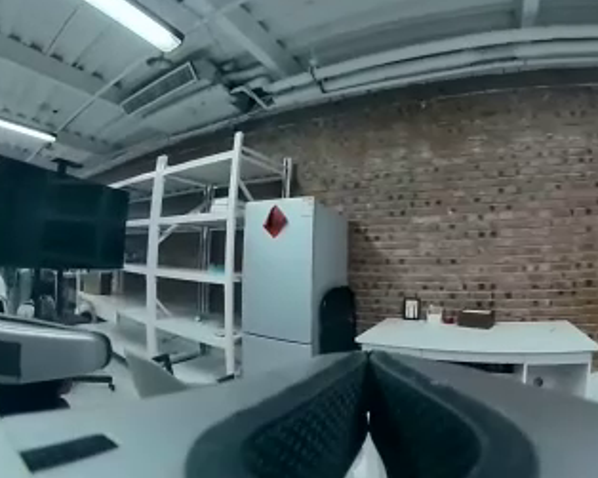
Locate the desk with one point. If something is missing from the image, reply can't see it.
<480, 343>
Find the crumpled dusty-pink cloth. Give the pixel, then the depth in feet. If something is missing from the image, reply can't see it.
can't see it
